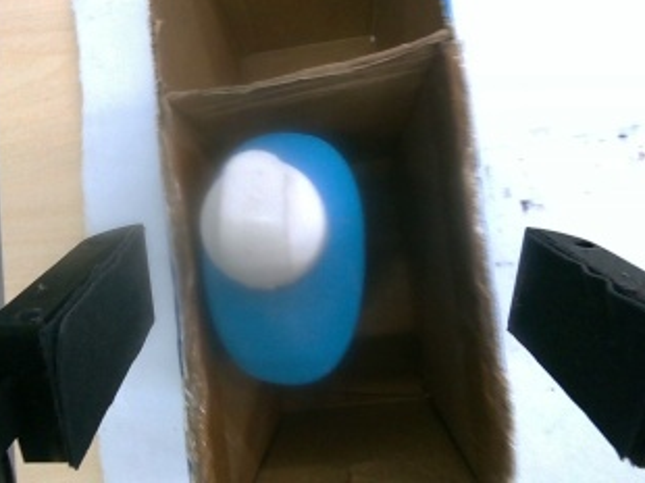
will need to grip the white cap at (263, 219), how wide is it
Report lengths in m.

About 0.030 metres.

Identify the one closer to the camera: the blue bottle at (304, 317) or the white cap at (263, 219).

The white cap.

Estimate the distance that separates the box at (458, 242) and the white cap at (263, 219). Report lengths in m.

About 0.077 metres.

